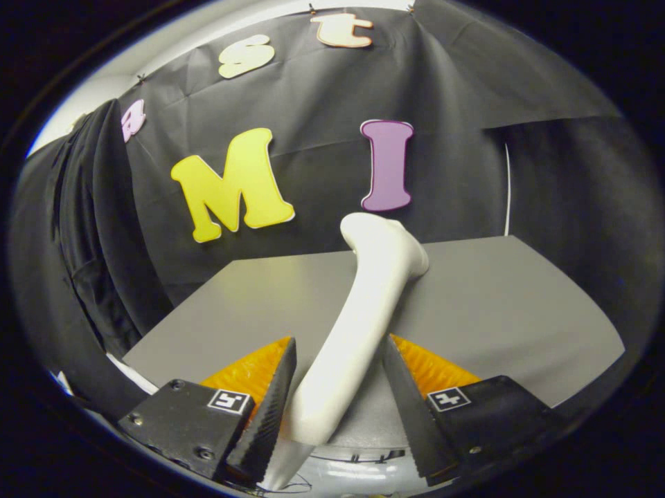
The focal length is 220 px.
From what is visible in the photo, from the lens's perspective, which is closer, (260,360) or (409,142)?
(260,360)

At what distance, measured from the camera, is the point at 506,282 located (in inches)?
7.12

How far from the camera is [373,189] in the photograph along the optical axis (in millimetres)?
554

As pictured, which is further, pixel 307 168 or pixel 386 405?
pixel 307 168

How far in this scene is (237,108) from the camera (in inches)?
18.41

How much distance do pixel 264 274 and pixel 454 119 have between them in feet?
2.012

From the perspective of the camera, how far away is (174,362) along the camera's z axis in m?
0.147

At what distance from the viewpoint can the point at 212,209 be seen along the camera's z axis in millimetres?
591

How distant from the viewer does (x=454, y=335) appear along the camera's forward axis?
140 mm

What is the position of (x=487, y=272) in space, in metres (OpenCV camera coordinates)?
(0.177, 0.030, 0.210)

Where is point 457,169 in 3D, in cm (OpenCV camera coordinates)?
(33.0, -24.7, 49.0)

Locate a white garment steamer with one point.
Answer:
[370, 290]

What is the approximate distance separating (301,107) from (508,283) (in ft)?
2.014

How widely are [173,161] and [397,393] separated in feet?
2.700

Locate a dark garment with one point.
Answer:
[93,228]

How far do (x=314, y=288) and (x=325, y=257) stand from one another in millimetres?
93

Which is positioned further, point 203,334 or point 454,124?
point 454,124

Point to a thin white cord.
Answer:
(508,187)

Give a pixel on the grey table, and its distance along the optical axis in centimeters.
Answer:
(501, 304), 15.3 centimeters

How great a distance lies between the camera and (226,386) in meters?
0.077

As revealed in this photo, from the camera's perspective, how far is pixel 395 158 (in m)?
0.512
